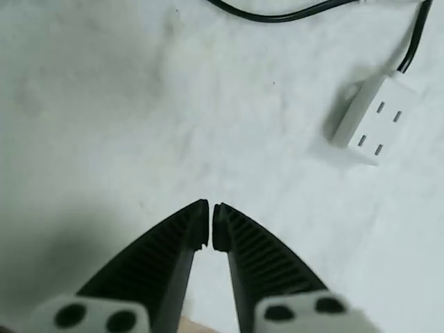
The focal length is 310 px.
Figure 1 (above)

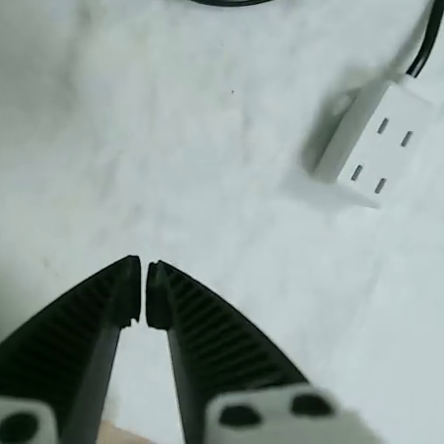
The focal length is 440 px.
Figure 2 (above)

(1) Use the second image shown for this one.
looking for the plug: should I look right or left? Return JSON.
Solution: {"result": "right"}
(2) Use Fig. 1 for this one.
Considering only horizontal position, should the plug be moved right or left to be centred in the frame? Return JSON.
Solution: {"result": "left"}
